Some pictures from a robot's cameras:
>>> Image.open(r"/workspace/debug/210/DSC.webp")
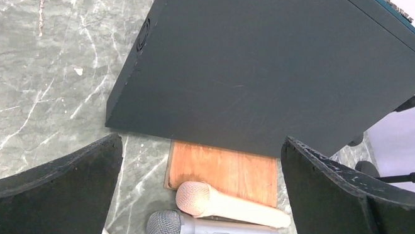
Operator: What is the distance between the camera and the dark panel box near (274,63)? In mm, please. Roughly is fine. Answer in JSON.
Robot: {"estimate_mm": 323}
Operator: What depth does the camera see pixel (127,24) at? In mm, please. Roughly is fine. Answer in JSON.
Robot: {"estimate_mm": 441}
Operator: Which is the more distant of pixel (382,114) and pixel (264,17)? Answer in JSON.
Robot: {"estimate": "pixel (382,114)"}
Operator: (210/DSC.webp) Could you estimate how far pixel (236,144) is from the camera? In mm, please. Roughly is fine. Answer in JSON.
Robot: {"estimate_mm": 440}
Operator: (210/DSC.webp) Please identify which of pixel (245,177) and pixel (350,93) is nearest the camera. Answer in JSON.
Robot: {"estimate": "pixel (350,93)"}
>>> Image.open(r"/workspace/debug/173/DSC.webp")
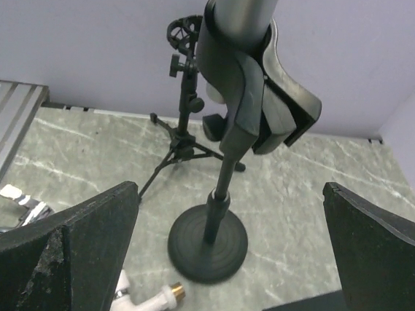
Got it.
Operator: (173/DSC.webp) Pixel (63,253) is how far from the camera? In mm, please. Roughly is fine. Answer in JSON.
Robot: {"estimate_mm": 95}
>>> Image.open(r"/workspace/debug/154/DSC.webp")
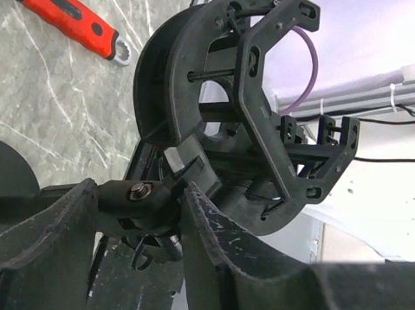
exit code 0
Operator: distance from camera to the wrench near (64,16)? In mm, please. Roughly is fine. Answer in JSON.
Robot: {"estimate_mm": 314}
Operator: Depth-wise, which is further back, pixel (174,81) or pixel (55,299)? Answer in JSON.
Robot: {"estimate": "pixel (174,81)"}
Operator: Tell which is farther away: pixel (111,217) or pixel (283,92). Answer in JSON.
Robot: {"estimate": "pixel (283,92)"}
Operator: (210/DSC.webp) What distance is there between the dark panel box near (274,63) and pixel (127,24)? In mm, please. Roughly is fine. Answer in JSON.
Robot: {"estimate_mm": 258}
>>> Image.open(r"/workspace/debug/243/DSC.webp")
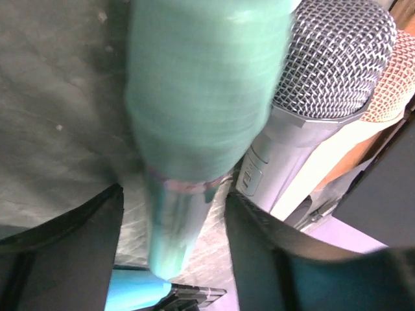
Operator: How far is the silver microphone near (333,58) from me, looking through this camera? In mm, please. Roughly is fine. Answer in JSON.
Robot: {"estimate_mm": 96}
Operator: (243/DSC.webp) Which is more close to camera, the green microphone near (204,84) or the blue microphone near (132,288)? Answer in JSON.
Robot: {"estimate": "green microphone"}
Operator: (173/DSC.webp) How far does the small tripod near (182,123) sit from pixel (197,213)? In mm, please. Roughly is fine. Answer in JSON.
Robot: {"estimate_mm": 132}
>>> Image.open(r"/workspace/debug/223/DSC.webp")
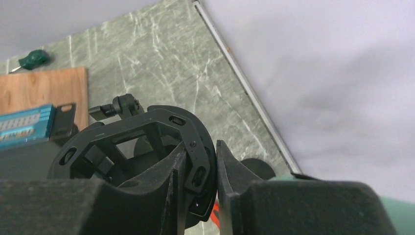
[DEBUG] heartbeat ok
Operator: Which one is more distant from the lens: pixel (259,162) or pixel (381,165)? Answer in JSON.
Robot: {"estimate": "pixel (259,162)"}
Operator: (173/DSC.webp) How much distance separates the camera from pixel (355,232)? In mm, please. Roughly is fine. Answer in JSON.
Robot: {"estimate_mm": 104}
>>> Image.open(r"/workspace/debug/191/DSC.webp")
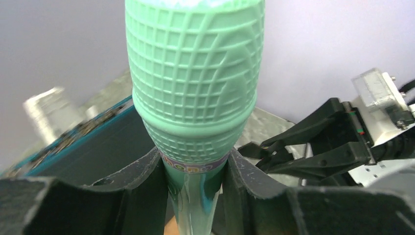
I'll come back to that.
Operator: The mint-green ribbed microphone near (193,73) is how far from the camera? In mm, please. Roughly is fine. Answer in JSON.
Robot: {"estimate_mm": 56}
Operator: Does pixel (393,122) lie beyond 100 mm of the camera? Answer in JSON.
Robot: {"estimate": true}
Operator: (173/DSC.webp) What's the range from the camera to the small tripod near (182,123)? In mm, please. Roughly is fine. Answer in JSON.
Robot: {"estimate_mm": 463}
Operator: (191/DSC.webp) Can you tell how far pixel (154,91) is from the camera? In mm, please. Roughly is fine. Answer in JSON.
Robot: {"estimate_mm": 62}
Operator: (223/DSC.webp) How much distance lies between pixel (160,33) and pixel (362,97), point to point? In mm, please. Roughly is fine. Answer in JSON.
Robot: {"estimate_mm": 473}
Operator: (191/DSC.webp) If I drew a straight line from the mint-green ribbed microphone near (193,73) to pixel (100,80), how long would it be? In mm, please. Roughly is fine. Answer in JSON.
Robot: {"estimate_mm": 746}
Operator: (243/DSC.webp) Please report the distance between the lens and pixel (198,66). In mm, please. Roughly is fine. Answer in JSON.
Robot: {"estimate_mm": 74}
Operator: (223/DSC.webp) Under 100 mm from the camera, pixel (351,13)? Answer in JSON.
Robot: {"estimate": false}
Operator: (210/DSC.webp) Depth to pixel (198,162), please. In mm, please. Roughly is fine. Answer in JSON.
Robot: {"estimate_mm": 431}
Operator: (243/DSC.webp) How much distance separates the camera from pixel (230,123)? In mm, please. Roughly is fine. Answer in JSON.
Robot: {"estimate_mm": 88}
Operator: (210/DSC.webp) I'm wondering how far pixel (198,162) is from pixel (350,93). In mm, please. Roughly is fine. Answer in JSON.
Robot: {"estimate_mm": 254}
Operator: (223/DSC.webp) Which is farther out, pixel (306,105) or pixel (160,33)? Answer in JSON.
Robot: {"estimate": "pixel (160,33)"}
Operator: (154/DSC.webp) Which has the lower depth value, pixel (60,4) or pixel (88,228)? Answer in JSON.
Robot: {"estimate": "pixel (88,228)"}
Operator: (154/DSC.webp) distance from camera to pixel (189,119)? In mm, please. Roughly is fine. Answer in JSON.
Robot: {"estimate_mm": 135}
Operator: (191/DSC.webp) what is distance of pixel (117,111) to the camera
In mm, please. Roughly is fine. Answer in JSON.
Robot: {"estimate_mm": 319}
